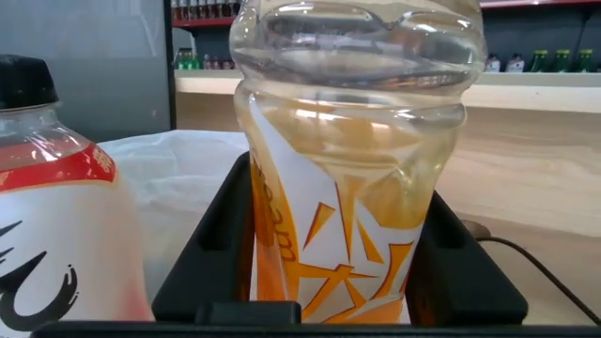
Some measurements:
I need to know: is pixel 230,119 over 1.1 meters from the camera? True or false?
false
In this picture, how far from the camera is pixel 229,220?
0.090 meters
Is pixel 152,86 more in the foreground than pixel 228,155? True or false?
false
how far apart pixel 576,279 and pixel 228,155
0.348 meters
whether pixel 551,176 is farther from the viewer than pixel 576,279
True or false?
true
how far between pixel 551,176 and pixel 230,119
0.410 meters
Is pixel 189,164 less than 0.6 meters from the camera? True or false?
true
How much distance lies between pixel 152,86 and pixel 189,164, point to point?
0.196 meters
